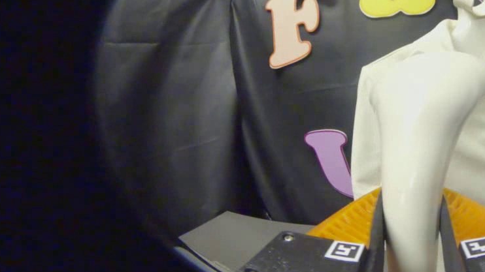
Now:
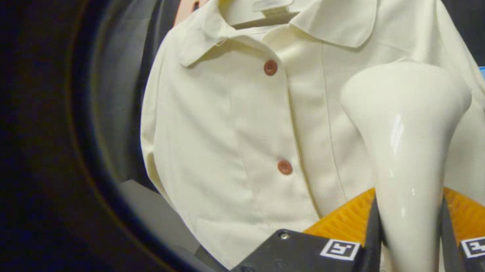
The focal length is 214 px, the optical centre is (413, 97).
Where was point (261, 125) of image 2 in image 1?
out of view
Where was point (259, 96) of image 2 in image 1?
out of view
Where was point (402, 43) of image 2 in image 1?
out of view
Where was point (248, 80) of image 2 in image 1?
out of view
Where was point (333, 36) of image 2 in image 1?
out of view
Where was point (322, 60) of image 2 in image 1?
out of view
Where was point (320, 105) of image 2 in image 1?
out of view
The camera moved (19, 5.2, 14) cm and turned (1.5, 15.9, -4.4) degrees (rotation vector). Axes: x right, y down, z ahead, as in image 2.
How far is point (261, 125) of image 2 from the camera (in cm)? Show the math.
Same point in image 1: out of view, so can't triangulate
Depth ≈ 14.4 cm
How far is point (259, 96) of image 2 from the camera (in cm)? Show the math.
Same point in image 1: out of view, so can't triangulate
Depth ≈ 14.6 cm
